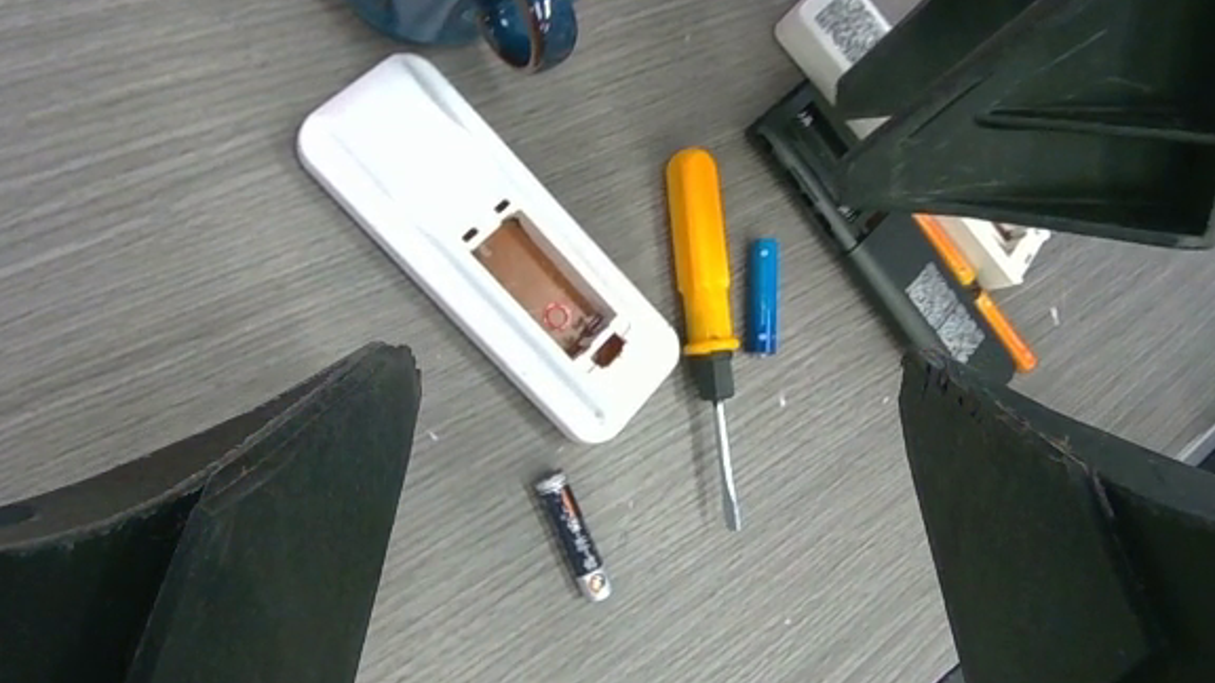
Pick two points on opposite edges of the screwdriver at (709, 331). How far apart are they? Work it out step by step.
Physical span ~ 13.5 cm
Opposite edges: (689, 148), (732, 530)
Span in the image = sqrt((732 - 689)**2 + (530 - 148)**2) = 384 px
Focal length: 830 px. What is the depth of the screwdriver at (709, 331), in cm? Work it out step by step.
Distance = focal length * physical span / span in the image = 830 * 13.5 / 384 = 29.2 cm
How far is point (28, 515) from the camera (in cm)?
7.6
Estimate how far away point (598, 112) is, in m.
0.293
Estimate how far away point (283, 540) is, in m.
0.097
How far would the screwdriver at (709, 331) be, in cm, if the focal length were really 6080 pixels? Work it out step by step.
Distance = focal length * physical span / span in the image = 6080 * 13.5 / 384 = 213.8 cm
